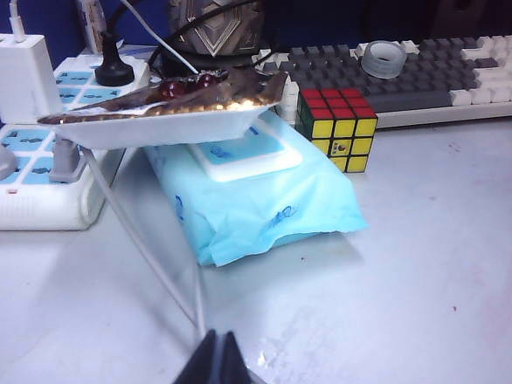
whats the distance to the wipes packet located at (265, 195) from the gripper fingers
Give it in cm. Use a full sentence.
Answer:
Distance from the claw tips to the wipes packet located at (265, 195) is estimated at 15.8 centimetres.
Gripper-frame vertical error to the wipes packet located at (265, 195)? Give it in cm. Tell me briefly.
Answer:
Move 5.3 centimetres down.
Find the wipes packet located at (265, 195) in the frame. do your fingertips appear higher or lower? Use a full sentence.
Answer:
In the frame, the fingertips appear lower than the wipes packet located at (265, 195).
